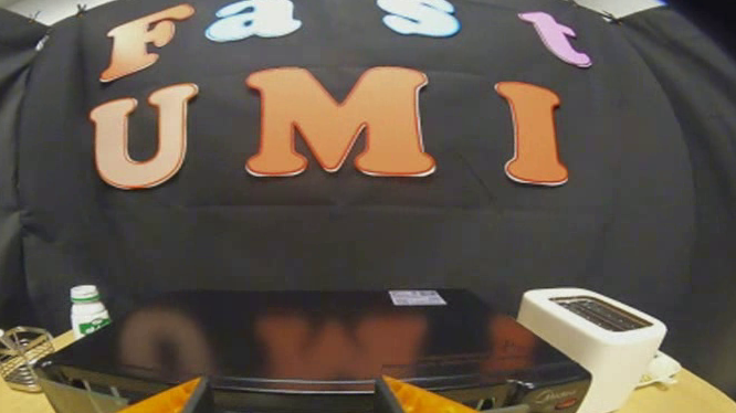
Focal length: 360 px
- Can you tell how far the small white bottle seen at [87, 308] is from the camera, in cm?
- 30.9cm
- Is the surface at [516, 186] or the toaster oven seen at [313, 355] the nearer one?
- the toaster oven seen at [313, 355]
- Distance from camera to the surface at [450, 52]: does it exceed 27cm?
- yes
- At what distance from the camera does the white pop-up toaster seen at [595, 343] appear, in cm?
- 29.5cm
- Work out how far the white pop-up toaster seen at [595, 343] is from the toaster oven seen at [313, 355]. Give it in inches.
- 11.6in
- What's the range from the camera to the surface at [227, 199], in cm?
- 65.8cm
